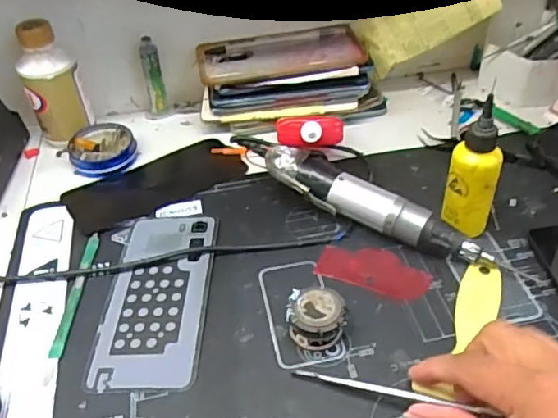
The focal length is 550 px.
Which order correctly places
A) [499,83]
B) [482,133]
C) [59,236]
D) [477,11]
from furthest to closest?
[499,83] > [477,11] > [59,236] > [482,133]

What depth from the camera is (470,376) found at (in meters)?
0.297

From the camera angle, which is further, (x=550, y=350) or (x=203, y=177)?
(x=203, y=177)

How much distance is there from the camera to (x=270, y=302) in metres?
0.405

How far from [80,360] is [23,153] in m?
0.264

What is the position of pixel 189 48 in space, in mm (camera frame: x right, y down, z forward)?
(-94, -169, 582)

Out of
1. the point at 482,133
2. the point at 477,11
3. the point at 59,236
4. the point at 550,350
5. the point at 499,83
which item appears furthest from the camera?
the point at 499,83

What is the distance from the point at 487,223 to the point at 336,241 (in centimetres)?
12.5

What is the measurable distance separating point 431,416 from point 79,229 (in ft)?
1.032

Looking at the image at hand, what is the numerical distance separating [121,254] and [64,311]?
62 millimetres

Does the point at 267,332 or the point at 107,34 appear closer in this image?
the point at 267,332

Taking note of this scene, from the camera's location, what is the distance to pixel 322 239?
1.464 ft

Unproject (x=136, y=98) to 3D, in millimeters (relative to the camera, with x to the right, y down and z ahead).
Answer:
(-152, -118, 596)

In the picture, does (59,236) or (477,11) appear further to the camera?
(477,11)

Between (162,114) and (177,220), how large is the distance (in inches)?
6.73

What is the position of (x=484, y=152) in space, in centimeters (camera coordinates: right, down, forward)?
(14.8, -4.1, 39.2)

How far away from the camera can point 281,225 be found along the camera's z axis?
464mm

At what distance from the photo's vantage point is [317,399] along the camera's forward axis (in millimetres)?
346

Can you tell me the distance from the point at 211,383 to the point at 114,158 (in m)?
0.257

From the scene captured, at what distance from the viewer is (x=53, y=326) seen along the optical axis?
1.305 feet

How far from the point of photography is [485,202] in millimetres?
414

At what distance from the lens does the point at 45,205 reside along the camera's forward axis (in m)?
0.493

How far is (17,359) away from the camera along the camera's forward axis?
0.378 meters
